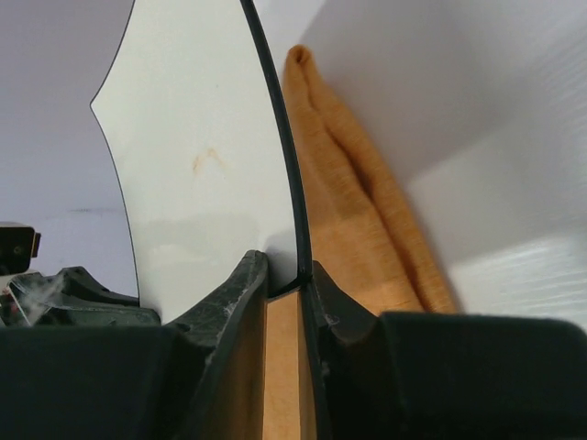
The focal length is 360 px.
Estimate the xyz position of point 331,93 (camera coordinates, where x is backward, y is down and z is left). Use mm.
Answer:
(-255, -88, -29)

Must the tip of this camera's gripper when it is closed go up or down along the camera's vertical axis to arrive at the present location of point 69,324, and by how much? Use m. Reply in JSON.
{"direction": "down", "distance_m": 0.061}

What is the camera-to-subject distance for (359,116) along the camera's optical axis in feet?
0.879

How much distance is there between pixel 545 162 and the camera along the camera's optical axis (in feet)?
0.554

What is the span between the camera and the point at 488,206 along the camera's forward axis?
0.634 feet

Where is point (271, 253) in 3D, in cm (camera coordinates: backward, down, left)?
(-14.4, 1.4, 0.8)

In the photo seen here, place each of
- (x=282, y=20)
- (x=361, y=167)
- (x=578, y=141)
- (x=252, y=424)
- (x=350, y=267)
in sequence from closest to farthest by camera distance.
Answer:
(x=252, y=424) < (x=578, y=141) < (x=361, y=167) < (x=350, y=267) < (x=282, y=20)

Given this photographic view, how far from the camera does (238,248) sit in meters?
0.168

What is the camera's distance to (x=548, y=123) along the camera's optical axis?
166 millimetres

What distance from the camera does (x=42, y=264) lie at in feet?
2.722

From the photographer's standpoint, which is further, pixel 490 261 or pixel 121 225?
pixel 121 225

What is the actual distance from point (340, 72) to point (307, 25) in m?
0.066

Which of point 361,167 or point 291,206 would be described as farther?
point 361,167

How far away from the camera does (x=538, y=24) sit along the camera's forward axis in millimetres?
165

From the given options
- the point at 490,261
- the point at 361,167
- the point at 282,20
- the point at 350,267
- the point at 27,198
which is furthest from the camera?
the point at 27,198

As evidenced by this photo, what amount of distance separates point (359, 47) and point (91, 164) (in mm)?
658

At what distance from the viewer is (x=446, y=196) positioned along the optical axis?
0.214 m

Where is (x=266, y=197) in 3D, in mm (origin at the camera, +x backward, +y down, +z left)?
(-145, -8, 10)

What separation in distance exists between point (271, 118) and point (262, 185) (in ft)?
0.089

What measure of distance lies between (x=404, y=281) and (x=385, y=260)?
0.018 metres

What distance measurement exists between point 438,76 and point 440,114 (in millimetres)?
22

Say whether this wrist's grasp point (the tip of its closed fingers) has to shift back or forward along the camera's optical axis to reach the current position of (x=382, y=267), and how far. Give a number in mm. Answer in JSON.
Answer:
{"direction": "forward", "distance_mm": 93}

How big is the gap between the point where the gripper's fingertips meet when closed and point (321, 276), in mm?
38

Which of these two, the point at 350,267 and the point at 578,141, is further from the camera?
the point at 350,267

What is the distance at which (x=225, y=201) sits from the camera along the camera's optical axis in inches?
6.76

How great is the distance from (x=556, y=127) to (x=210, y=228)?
0.172 metres

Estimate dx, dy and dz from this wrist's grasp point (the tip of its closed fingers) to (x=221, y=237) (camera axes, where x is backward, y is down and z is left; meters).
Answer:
(-0.031, -0.008, 0.032)
